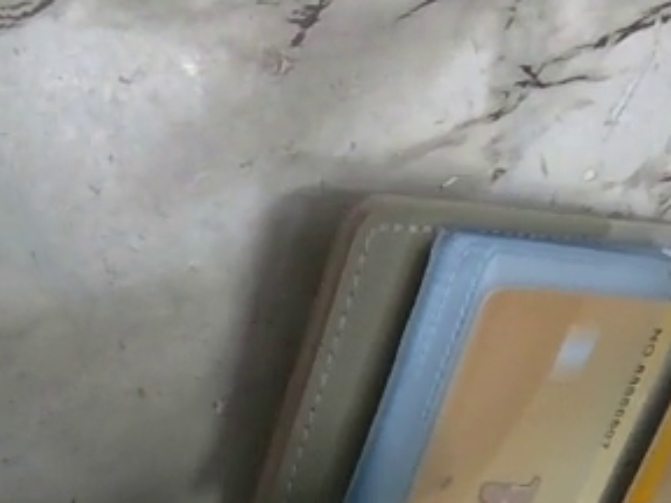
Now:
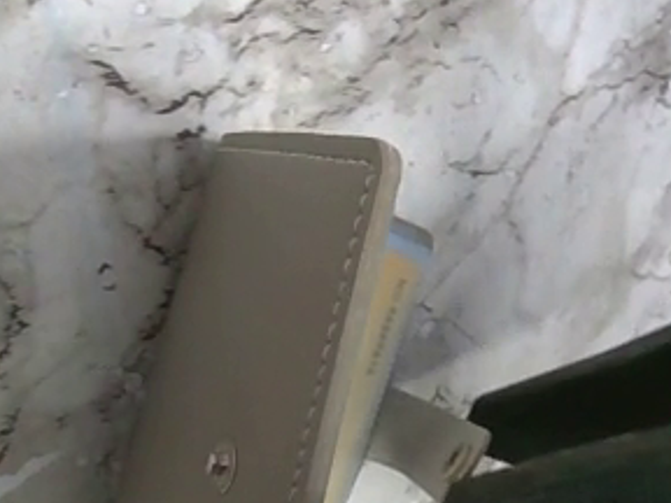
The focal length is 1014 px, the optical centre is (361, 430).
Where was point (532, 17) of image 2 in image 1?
out of view
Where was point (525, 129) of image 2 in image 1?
out of view
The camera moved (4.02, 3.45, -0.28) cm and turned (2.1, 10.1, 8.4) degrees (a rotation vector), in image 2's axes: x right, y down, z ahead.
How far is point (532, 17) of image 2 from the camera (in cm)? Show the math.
In image 1: out of view, so can't triangulate
Depth by eye ≈ 26.6 cm
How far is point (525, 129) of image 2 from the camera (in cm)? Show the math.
In image 1: out of view, so can't triangulate
Depth by eye ≈ 28.4 cm
